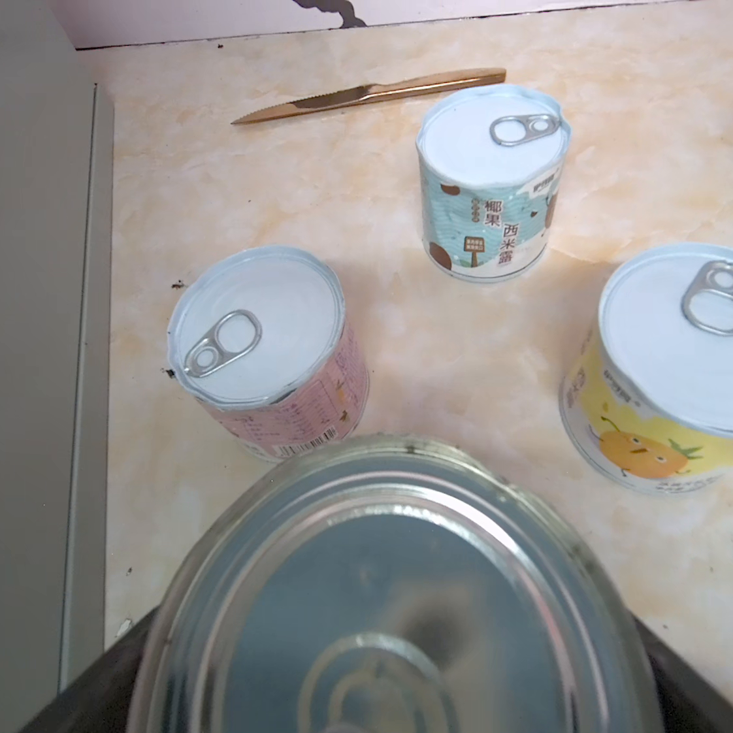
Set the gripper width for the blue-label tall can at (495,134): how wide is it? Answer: 68 millimeters
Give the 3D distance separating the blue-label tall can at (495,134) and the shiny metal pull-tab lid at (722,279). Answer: About 118 millimeters apart.
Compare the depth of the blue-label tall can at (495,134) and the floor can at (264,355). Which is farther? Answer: The blue-label tall can is the more distant one.
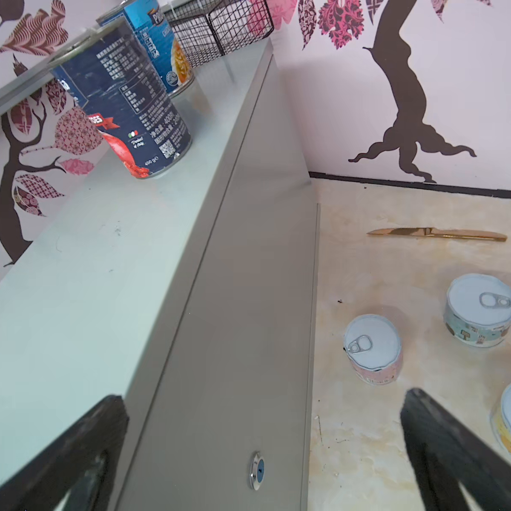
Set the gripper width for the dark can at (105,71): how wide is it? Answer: 69 millimeters
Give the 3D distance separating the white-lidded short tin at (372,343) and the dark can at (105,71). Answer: About 409 millimeters apart.
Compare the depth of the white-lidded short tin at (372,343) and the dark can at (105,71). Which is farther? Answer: The white-lidded short tin is the more distant one.
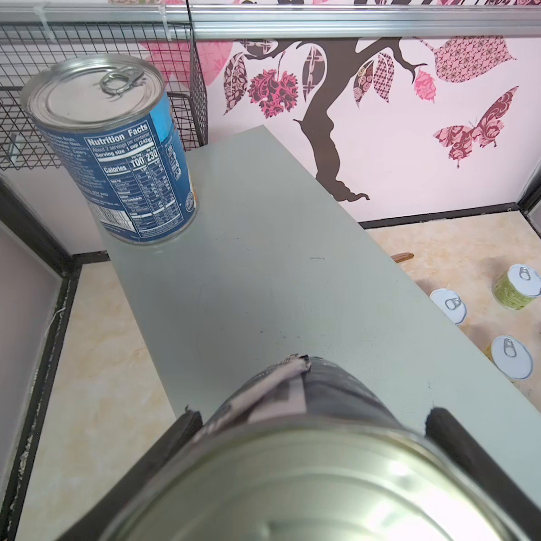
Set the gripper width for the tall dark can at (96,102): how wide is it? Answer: 80 millimeters
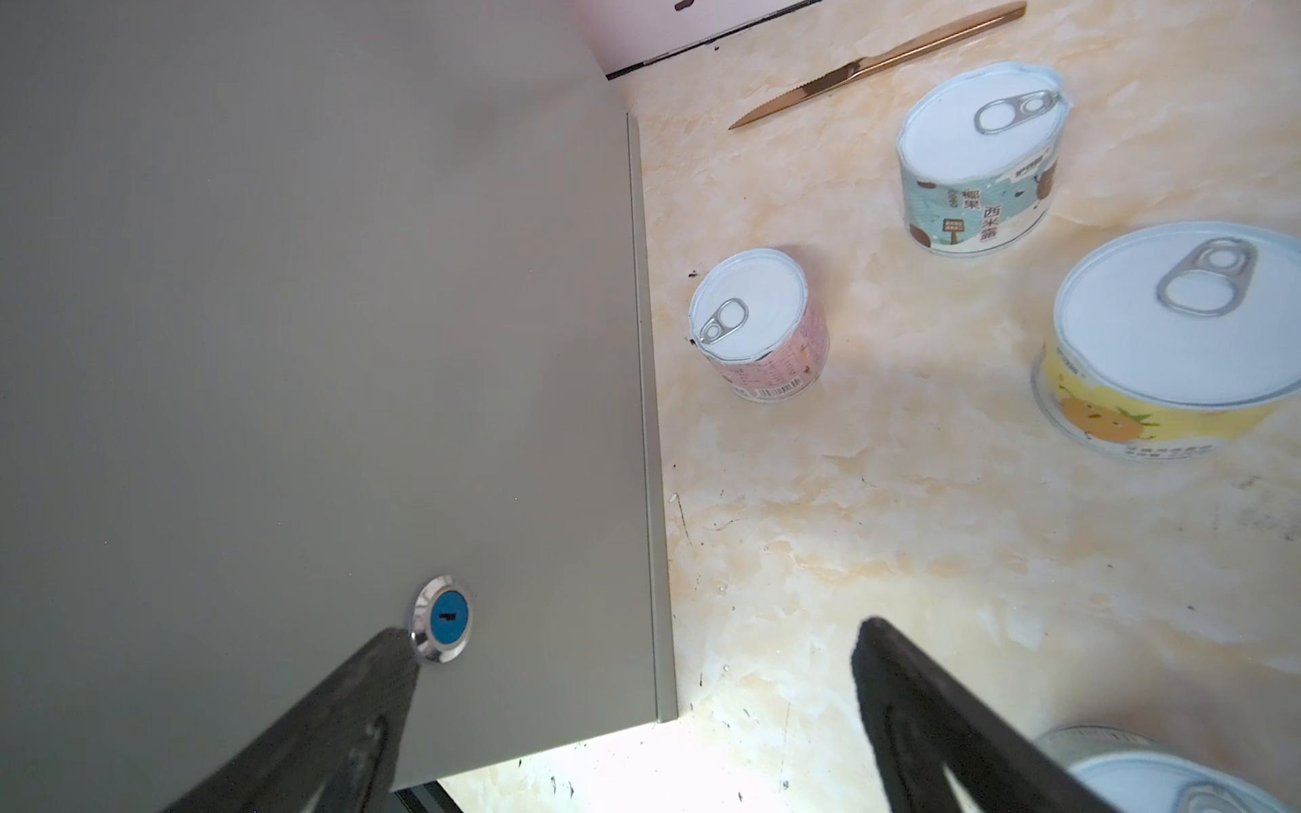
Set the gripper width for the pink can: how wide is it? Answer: 69 millimeters
